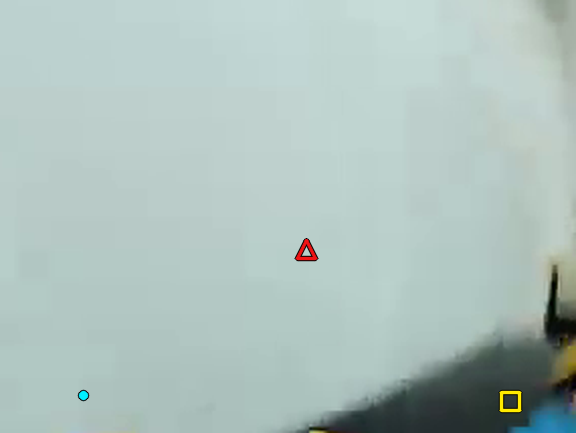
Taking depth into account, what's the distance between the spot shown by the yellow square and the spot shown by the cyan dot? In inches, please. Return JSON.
{"estimate_in": 14.7}
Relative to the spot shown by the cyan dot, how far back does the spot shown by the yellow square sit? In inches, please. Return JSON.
{"estimate_in": 6.2}
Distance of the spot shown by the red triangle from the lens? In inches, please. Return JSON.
{"estimate_in": 12.1}
